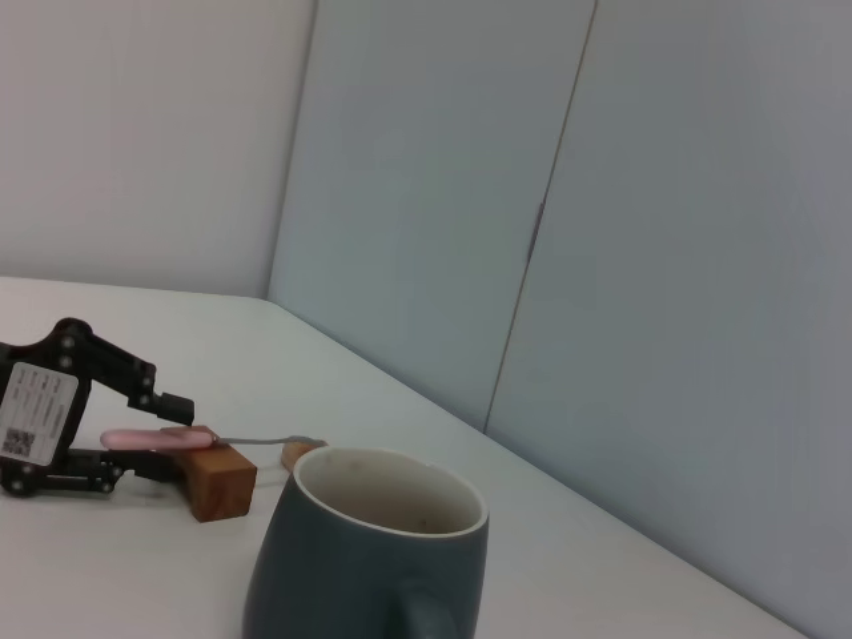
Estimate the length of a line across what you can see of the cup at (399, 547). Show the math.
True size ~ 8.5 cm
Endpoints: (264, 541), (485, 551)
Size in the image = sqrt((485 - 264)**2 + (551 - 541)**2) = 221 px
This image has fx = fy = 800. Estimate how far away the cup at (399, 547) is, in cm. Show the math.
Distance from the camera = focal length * true size / size in the image = 800 * 8.5 / 221 = 30.8 cm
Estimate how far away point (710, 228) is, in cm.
54.4
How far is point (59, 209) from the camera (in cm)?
82.7
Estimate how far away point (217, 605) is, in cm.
36.4
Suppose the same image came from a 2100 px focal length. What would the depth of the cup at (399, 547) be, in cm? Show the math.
Distance from the camera = focal length * true size / size in the image = 2100 * 8.5 / 221 = 80.8 cm
